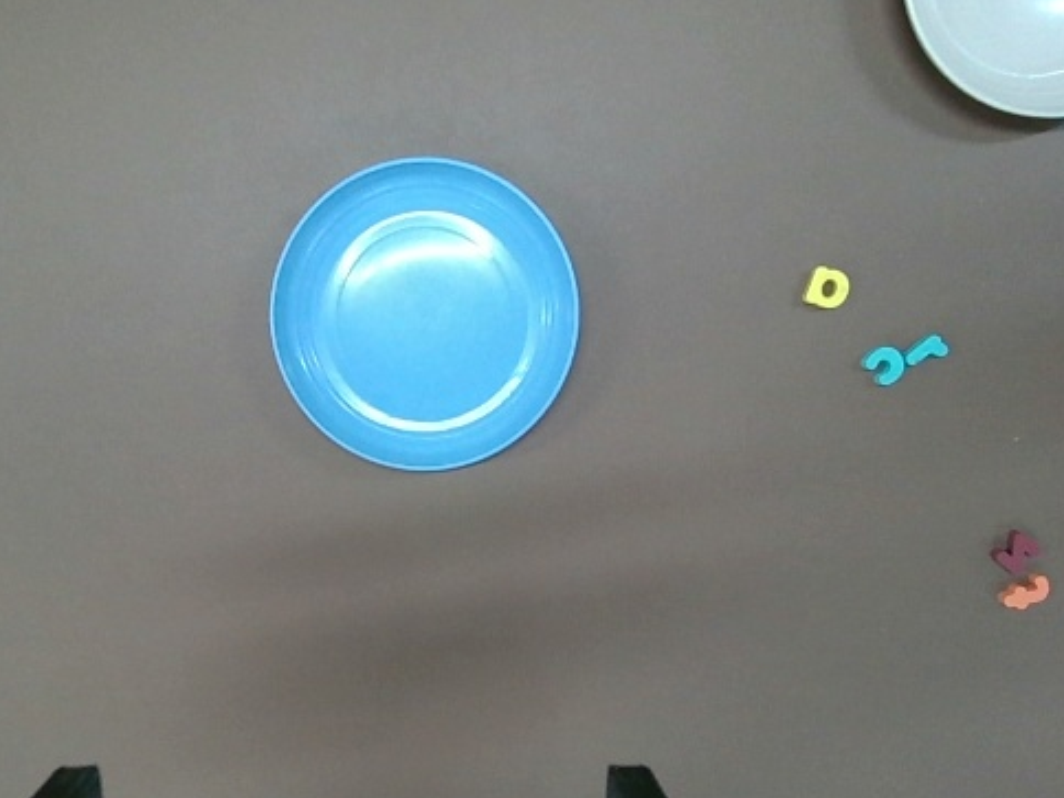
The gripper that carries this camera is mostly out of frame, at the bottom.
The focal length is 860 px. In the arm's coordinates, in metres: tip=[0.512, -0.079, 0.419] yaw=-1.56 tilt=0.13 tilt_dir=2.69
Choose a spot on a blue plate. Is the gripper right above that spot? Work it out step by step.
Blue plate: pixel (427, 300)
Going straight down, the gripper lands at: (432, 427)
Gap right in the picture ≈ -0.002 m
Gap up in the picture ≈ 0.084 m
Picture right, in the arm's axes = (cos(yaw), sin(yaw)) = (cos(-1.56), sin(-1.56)) = (0.011, -1.000)
Picture up, in the arm's axes = (-sin(yaw), cos(yaw)) = (1.000, 0.011)
Move = gap right · picture right + gap up · picture up = -0.002 · (0.011, -1.000) + 0.084 · (1.000, 0.011) = (0.084, 0.003) m
Goal = tip + move = (0.512, -0.079) + (0.084, 0.003) = (0.596, -0.076) m
Distance to move = √(0.084² + 0.003²) = 0.084 m
Lined up (within 0.02 m)? 0.084 ≥ 0.02, so no
